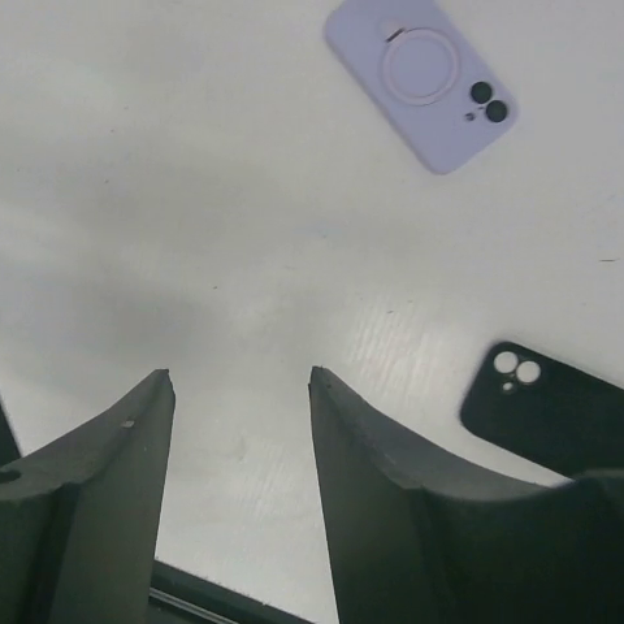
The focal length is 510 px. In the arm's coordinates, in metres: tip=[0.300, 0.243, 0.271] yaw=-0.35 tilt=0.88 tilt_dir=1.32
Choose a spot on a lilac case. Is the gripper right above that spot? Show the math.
Lilac case: pixel (421, 78)
Spot straight below the gripper: (286, 338)
Error right in the picture ≈ 0.103 m
Error up in the picture ≈ 0.194 m
Picture right, in the arm's axes = (cos(yaw), sin(yaw)) = (cos(-0.35), sin(-0.35)) = (0.939, -0.343)
Picture up, in the arm's axes = (-sin(yaw), cos(yaw)) = (0.343, 0.939)
Move = error right × picture right + error up × picture up = 0.103 × (0.939, -0.343) + 0.194 × (0.343, 0.939) = (0.163, 0.147) m
New position = tip + move = (0.300, 0.243) + (0.163, 0.147) = (0.463, 0.390) m
Distance to move = √(0.163² + 0.147²) = 0.219 m
Lined up (within 0.02 m)? 0.219 ≥ 0.02, so no
